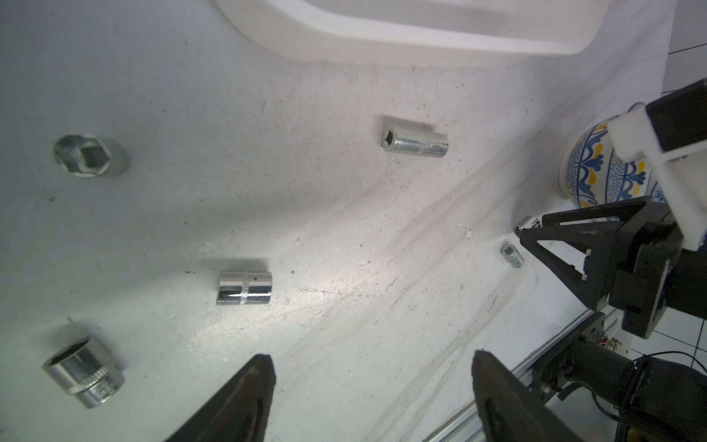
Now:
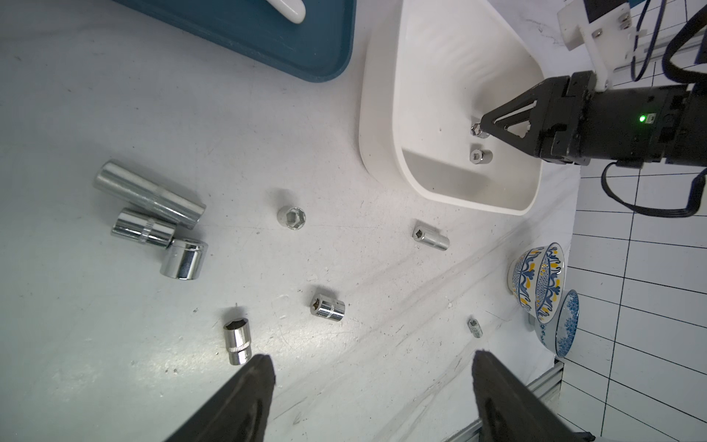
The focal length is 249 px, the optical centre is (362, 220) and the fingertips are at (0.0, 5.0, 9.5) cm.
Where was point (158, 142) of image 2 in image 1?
out of view
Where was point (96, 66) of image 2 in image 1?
out of view
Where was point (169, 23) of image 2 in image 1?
out of view
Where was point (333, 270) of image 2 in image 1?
[243, 229]
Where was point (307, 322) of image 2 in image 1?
[224, 312]
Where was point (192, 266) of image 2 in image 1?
out of view
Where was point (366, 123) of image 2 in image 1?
out of view
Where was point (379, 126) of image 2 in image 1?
out of view
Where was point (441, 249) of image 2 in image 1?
[437, 155]
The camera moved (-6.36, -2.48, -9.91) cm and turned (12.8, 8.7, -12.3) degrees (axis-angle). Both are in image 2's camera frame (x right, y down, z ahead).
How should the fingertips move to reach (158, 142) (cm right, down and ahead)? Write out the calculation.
In image 1: out of view, so can't triangulate
Depth ≈ 14.5 cm
Right of the camera ≈ -12.0 cm
Down from the camera ≈ -4.3 cm
From the fingertips = (right, down, depth) − fingertips = (-12.0, -4.3, 14.5) − (0.0, 5.0, 9.5) = (-12.0, -9.3, 5.0) cm
Between the fingers? no
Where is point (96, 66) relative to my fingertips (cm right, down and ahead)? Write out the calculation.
In image 1: out of view, so can't triangulate
Depth ≈ 12.8 cm
Right of the camera ≈ -13.7 cm
Down from the camera ≈ -7.4 cm
From the fingertips = (right, down, depth) − fingertips = (-13.7, -7.4, 12.8) − (0.0, 5.0, 9.5) = (-13.7, -12.4, 3.3) cm
Between the fingers? no
